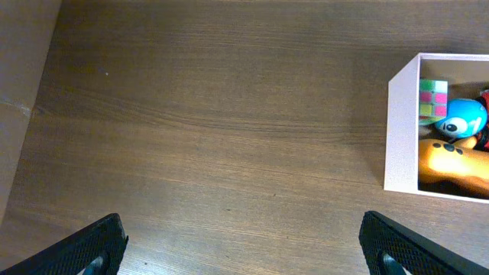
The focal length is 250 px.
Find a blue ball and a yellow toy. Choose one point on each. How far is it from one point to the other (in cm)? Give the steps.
Blue ball: pixel (464, 122), depth ~ 34.9 cm
Yellow toy: pixel (454, 163), depth ~ 33.0 cm
Offset across the image ~ 6.4 cm
Depth offset = 34.9 - 33.0 = 1.9 cm
Total distance = sqrt(offset across the image**2 + depth offset**2) = sqrt(6.4**2 + 1.9**2) = 6.7 cm
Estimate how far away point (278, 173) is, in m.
0.43
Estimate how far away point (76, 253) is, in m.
0.07
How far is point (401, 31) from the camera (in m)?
0.44
